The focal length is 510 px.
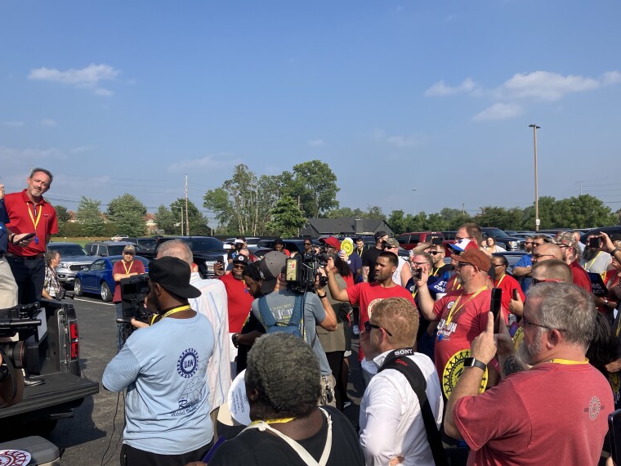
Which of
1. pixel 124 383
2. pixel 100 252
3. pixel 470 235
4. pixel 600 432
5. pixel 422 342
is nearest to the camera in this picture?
pixel 600 432

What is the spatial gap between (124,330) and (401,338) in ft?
7.91

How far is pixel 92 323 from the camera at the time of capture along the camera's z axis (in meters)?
12.0

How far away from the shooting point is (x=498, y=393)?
1966 mm

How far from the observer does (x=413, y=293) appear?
21.2ft

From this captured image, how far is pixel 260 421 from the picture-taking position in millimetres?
1849

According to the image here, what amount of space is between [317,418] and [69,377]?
368cm

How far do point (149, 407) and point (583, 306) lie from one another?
2.22m

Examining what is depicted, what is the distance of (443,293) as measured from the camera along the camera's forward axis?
6.00 meters

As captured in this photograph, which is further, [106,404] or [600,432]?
[106,404]

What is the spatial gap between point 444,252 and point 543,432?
5791 millimetres

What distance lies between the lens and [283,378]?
1873mm

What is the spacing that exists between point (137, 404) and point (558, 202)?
5821 cm

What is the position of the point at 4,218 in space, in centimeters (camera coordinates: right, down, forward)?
(-286, -13, 476)

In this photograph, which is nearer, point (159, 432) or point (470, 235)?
point (159, 432)

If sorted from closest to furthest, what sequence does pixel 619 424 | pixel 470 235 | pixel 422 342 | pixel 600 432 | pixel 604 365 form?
pixel 619 424 < pixel 600 432 < pixel 604 365 < pixel 422 342 < pixel 470 235

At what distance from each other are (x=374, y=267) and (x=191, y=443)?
2951 mm

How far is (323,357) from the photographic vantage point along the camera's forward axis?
4.52 m

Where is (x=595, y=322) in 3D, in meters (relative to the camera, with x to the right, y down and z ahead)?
(1.20, 0.38, 2.12)

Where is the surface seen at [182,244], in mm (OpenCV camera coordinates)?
(-962, 91, 3822)

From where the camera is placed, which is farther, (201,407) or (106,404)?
(106,404)

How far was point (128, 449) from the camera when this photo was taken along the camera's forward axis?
2.77 metres

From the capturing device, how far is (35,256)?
5497 mm
